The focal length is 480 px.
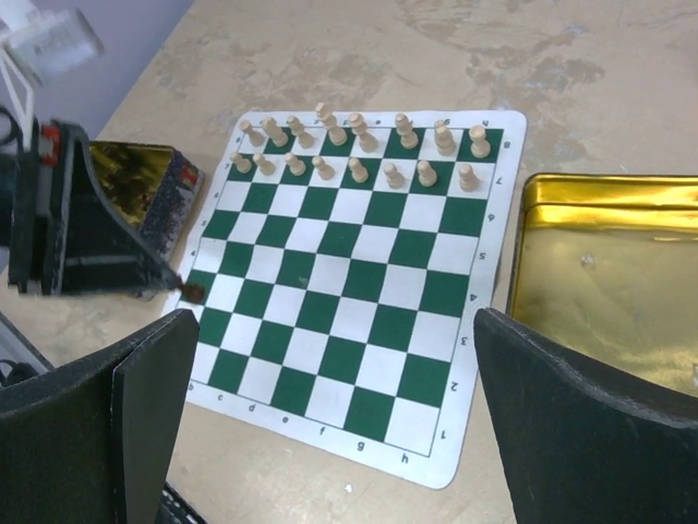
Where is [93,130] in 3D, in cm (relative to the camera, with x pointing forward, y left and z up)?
(69.9, 38.3, 19.7)

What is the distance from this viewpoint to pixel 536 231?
0.39 metres

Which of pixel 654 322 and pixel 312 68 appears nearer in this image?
pixel 654 322

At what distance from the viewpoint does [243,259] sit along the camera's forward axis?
493 millimetres

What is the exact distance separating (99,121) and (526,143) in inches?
23.97

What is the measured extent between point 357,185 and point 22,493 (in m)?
0.43

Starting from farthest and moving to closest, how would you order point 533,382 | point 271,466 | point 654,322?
point 271,466, point 654,322, point 533,382

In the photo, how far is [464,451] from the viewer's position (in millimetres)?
352

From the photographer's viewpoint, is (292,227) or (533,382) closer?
(533,382)

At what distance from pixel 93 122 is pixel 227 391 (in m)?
0.49

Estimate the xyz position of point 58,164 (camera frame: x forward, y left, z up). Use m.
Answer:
(0.254, 0.159, 0.053)

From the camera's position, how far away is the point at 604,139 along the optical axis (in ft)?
1.33

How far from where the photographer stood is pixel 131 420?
0.329 feet

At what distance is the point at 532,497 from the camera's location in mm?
106

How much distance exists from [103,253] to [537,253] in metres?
0.32

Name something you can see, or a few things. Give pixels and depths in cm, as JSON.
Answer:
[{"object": "empty gold tin", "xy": [654, 289], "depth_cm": 34.5}]

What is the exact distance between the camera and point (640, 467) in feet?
0.22

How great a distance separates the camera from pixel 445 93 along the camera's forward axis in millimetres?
483
